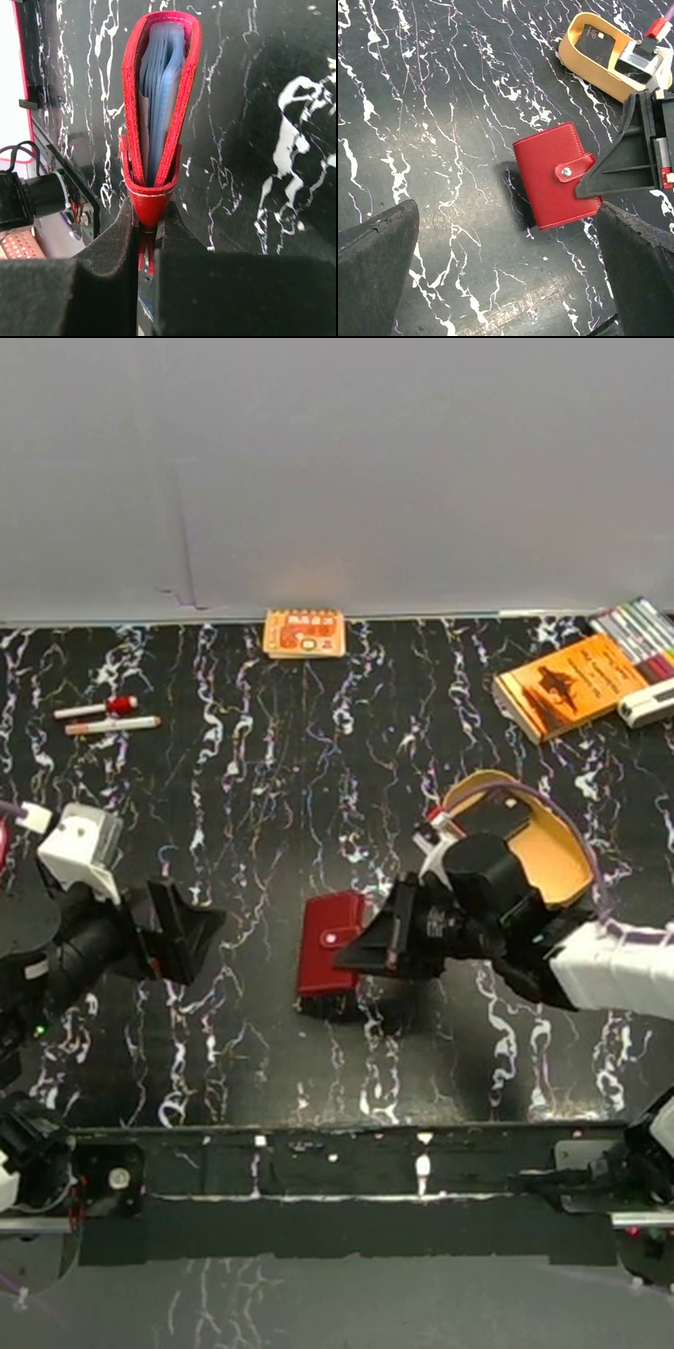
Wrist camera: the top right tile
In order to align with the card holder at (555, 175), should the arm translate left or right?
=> right
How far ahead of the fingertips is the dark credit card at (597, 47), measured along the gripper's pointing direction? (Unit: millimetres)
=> 377
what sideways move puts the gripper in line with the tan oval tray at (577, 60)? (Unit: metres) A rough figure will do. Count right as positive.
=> +0.10
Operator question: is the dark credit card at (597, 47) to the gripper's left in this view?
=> Nope.
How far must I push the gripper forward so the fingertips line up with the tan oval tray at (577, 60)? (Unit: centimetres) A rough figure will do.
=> 33
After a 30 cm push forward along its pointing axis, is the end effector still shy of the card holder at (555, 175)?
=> Nope.
